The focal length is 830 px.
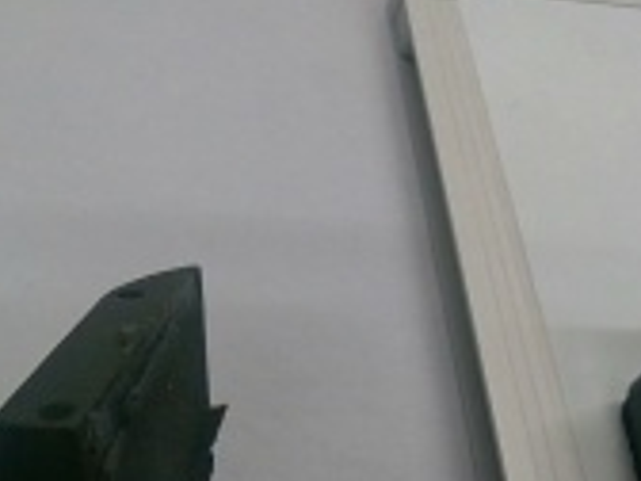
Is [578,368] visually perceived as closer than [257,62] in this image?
Yes

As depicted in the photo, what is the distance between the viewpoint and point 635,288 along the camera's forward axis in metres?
0.191

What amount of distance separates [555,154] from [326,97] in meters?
0.062

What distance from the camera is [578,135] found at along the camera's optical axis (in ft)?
0.725

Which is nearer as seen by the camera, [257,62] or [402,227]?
[402,227]

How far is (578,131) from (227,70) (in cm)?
9.5

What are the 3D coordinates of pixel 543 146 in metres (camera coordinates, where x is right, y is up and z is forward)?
(0.059, 0.024, 0.216)

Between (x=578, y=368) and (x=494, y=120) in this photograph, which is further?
(x=494, y=120)

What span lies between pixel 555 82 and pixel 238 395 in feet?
0.424

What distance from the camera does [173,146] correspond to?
206 mm

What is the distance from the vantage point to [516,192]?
0.204 metres

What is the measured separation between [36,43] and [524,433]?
15.6 cm

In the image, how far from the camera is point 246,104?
0.219 m

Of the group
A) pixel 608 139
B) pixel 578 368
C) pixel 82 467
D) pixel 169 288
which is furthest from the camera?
pixel 608 139

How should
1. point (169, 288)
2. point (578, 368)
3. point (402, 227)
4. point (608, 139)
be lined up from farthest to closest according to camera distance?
point (608, 139) → point (402, 227) → point (578, 368) → point (169, 288)

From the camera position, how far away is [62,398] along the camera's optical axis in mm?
72

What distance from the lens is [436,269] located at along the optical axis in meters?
0.194

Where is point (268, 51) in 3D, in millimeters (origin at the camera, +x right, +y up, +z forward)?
(-14, 51, 234)

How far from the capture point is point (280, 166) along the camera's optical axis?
0.681 feet

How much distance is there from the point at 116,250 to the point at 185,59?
6.6 centimetres

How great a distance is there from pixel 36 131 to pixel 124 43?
3.9cm

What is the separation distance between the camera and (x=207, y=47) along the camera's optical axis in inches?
9.10

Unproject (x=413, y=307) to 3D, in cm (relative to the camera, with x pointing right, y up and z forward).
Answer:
(2.1, -1.5, 18.7)
